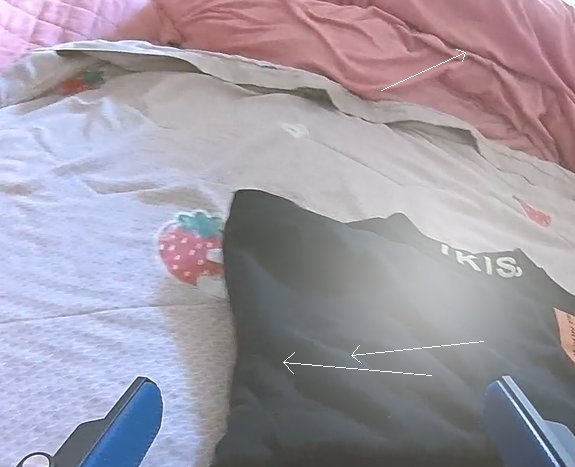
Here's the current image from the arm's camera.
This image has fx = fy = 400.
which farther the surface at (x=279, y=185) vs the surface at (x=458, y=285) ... The surface at (x=279, y=185)
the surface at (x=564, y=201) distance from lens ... 0.505 m
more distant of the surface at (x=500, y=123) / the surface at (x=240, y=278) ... The surface at (x=500, y=123)
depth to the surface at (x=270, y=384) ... 0.154 m
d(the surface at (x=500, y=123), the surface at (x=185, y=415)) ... 0.669 m
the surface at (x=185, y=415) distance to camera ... 0.155 m
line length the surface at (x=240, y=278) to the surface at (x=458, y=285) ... 0.139 m
